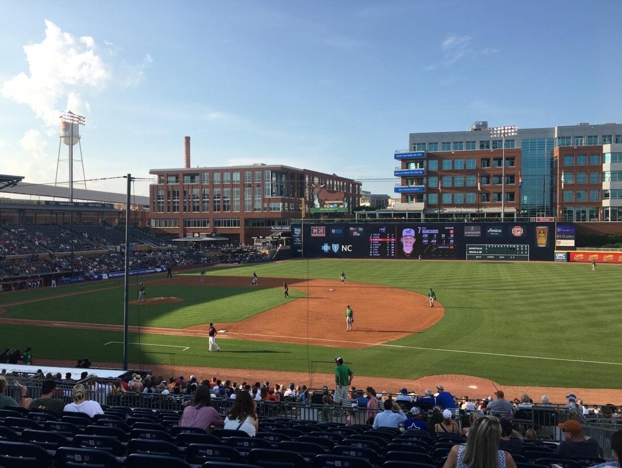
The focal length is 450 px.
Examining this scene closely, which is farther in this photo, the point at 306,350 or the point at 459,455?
the point at 306,350

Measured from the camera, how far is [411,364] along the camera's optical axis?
2167cm

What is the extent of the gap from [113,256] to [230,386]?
57489 mm

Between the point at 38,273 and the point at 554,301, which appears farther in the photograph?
the point at 38,273

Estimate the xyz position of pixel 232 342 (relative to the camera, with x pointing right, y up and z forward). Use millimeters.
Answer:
(-4565, -6283, 26266)

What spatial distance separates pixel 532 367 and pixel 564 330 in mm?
7839

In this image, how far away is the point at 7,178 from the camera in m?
50.2

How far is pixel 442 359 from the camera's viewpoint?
73.0 feet

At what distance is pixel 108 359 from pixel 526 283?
130ft

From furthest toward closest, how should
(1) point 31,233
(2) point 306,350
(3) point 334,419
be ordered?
(1) point 31,233, (2) point 306,350, (3) point 334,419

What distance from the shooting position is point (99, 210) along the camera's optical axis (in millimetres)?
76125

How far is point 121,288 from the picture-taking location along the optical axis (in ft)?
161

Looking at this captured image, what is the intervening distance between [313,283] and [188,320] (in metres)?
21.0

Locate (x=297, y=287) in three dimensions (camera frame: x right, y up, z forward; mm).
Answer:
(-1422, -5687, 48562)

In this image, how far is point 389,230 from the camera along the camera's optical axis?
76.6 metres

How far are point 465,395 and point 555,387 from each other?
4.60 meters

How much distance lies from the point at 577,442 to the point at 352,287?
40931 mm

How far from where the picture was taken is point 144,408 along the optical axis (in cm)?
1129

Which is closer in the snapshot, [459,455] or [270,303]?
[459,455]

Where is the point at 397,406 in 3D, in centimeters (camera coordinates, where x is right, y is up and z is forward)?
(206, -412, 1084)

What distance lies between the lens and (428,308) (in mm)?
35125

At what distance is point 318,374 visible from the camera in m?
21.0

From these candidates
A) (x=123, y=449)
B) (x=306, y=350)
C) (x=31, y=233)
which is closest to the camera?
(x=123, y=449)
